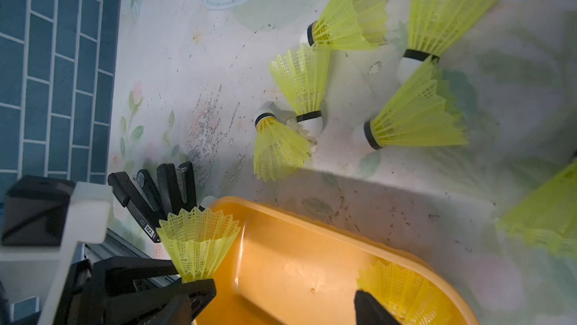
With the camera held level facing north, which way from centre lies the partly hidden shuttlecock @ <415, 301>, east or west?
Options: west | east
east
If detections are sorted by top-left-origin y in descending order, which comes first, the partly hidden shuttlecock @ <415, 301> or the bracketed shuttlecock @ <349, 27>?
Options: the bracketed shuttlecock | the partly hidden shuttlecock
the partly hidden shuttlecock
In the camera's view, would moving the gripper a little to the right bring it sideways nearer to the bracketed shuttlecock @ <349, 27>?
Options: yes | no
yes
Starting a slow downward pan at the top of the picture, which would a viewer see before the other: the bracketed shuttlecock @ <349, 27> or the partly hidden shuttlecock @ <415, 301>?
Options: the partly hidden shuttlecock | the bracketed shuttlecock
the bracketed shuttlecock
